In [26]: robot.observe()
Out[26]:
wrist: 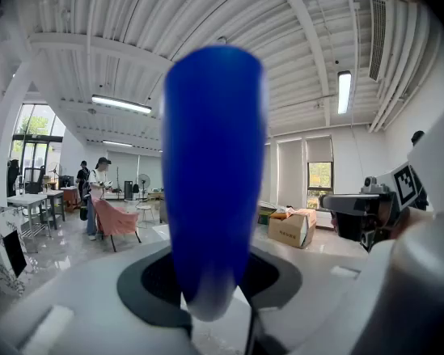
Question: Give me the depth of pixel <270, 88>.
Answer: 1.94 meters

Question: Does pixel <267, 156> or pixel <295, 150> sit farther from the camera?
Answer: pixel <267, 156>

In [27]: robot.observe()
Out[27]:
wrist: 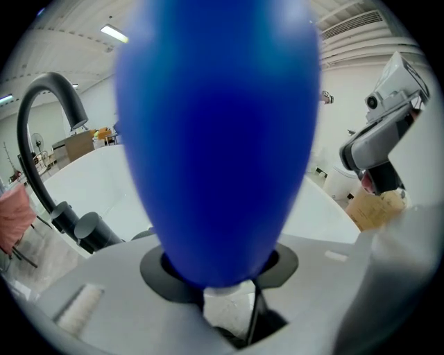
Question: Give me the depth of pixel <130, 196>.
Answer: 0.79 meters

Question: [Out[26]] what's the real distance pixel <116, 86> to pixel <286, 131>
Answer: 4.47 meters

